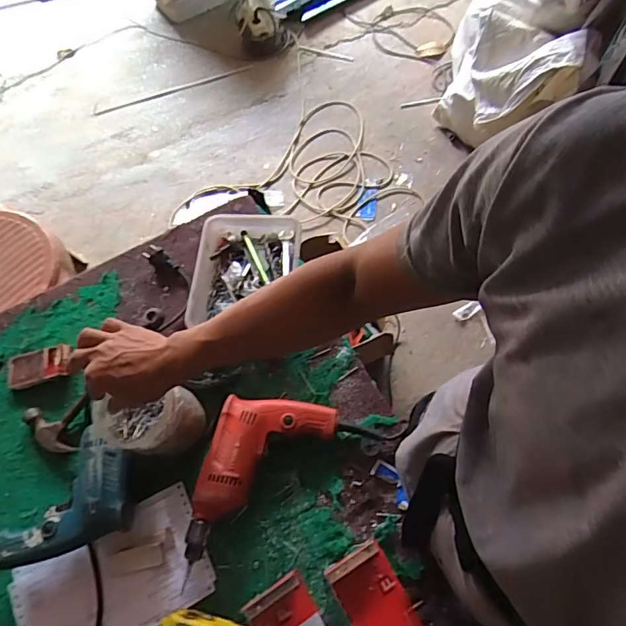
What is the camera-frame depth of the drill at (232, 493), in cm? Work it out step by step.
Edge pixels: (185, 558), (336, 409)
True size across the view ≈ 29.0 cm
Size in the image = sqrt((336 - 185)^2 + (558 - 409)^2) = 212 px
Focal length ≈ 480 px
Depth = focal length * true size / size in the image = 480 * 29.0 / 212 = 65.7 cm
